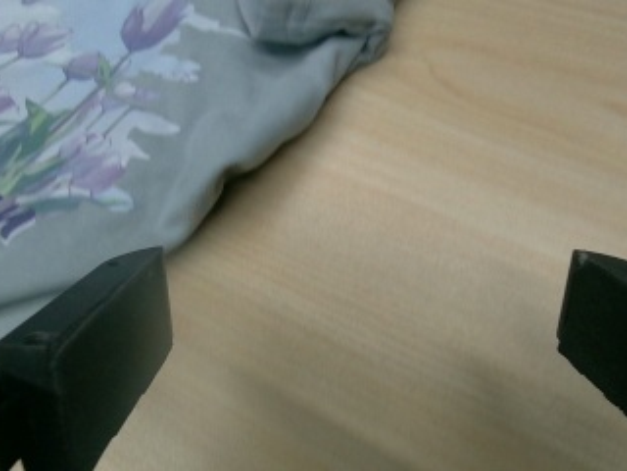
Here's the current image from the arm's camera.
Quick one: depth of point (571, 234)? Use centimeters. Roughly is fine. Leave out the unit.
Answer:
13
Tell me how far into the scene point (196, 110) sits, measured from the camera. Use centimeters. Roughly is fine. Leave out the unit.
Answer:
16
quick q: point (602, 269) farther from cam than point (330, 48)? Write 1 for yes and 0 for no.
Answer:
0
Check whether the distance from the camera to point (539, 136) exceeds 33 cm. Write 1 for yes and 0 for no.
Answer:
0
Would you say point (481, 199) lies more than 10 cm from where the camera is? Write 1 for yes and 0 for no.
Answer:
1
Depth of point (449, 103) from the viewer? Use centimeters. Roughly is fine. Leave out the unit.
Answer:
16
